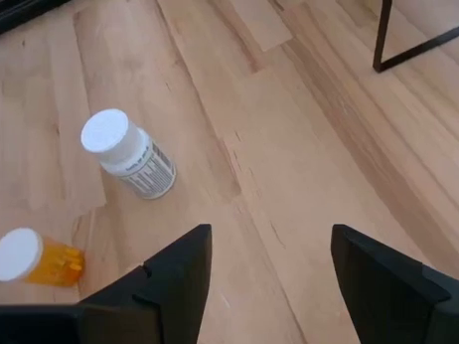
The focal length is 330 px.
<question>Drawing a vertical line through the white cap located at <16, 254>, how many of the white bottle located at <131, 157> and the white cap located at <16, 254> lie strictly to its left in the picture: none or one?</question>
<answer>None</answer>
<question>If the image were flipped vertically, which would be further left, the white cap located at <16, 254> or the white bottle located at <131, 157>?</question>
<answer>The white cap</answer>
